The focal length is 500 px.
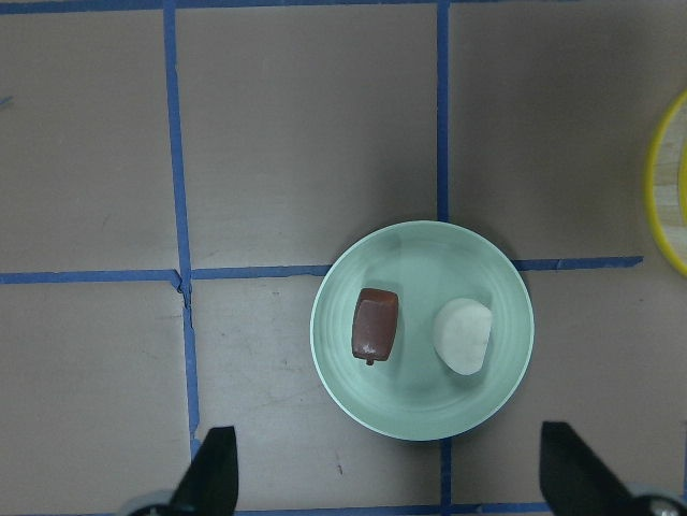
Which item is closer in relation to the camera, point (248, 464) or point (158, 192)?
point (158, 192)

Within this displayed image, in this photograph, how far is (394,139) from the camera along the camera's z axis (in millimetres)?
449

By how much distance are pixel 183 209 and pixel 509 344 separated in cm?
32.2

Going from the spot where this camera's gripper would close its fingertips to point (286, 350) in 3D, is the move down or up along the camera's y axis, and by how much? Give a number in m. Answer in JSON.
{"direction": "down", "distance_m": 0.028}

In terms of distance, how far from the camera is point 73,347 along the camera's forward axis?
18.32 inches

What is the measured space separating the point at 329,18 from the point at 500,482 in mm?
461

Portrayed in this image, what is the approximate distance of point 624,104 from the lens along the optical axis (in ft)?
1.47

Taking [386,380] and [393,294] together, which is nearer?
[393,294]

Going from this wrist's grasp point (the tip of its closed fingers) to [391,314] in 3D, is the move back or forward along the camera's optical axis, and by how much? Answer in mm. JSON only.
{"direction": "forward", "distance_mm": 258}

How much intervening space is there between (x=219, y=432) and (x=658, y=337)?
0.47m

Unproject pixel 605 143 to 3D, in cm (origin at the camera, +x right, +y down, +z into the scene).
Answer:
(23.6, -10.6, 45.2)

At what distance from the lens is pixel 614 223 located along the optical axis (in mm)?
460

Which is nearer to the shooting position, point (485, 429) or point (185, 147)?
point (185, 147)

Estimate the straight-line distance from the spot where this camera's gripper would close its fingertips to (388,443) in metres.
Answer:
0.34

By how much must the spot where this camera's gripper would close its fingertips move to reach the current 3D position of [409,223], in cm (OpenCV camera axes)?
(4.2, -8.9, 27.2)

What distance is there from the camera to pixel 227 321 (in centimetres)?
46.5

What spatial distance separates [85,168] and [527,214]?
1.325ft

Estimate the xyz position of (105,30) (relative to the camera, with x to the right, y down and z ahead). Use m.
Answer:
(-0.211, -0.201, 0.436)

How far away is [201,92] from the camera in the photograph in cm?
44.2

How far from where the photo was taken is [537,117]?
449mm

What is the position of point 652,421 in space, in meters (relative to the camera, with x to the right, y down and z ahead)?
(0.296, 0.157, 0.481)

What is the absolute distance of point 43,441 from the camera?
475mm

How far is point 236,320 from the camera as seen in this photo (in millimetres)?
465

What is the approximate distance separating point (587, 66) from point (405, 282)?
25.3 centimetres

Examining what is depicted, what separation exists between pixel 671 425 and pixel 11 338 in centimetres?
63.5
